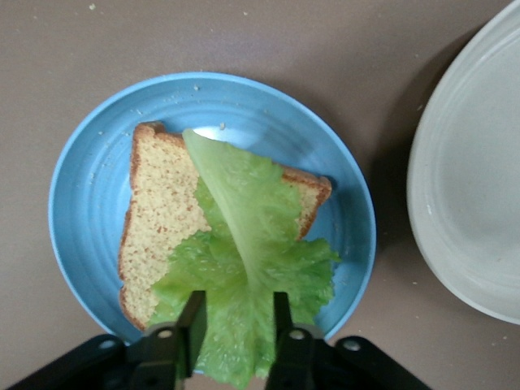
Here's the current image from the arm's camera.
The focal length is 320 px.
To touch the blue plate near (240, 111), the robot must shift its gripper one millimetre left, one hundred six millimetres up and thirty-two millimetres forward.
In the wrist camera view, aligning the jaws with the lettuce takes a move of five millimetres right and thirty-one millimetres up.
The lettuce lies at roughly one hundred fifty-five millimetres from the camera.
